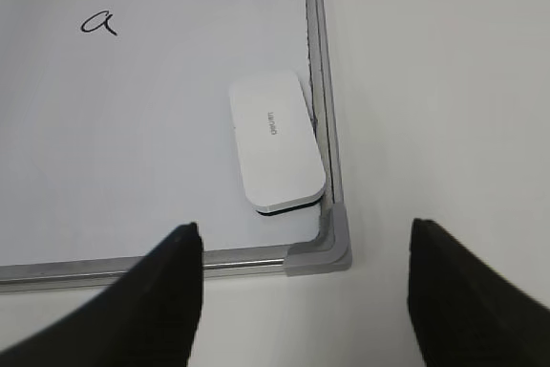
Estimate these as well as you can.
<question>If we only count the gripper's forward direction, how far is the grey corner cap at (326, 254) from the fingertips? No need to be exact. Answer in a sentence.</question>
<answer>Projected onto the approach axis, the distance from the fingertips to the grey corner cap at (326, 254) comes to 0.17 meters.</answer>
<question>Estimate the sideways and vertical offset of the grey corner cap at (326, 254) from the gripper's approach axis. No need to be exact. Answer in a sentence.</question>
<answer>To center the grey corner cap at (326, 254) on the tool axis, the gripper moves 0.02 meters to the right and 0.13 meters down.</answer>
